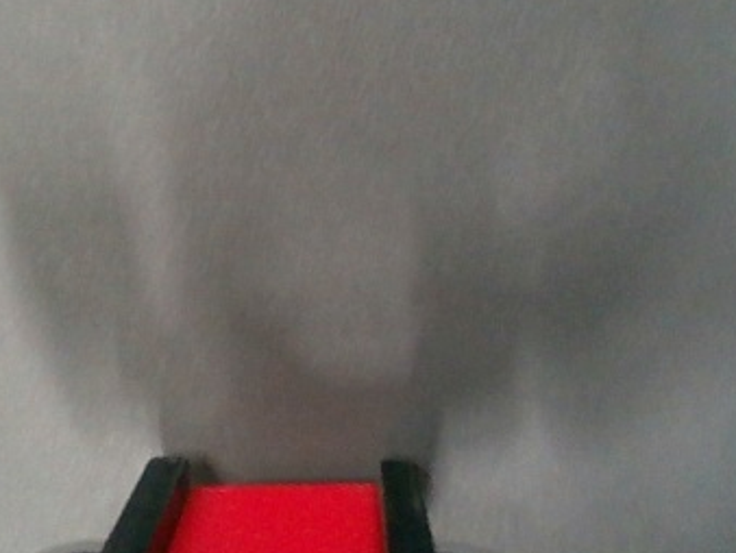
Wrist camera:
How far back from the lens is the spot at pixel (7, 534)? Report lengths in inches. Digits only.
6.3
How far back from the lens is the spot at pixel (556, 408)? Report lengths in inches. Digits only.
6.2
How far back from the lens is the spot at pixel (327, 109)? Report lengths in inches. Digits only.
5.6
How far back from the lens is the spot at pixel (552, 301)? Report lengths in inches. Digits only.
6.0
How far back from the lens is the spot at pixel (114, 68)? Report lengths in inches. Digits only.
5.5
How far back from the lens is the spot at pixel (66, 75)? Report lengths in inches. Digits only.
5.5
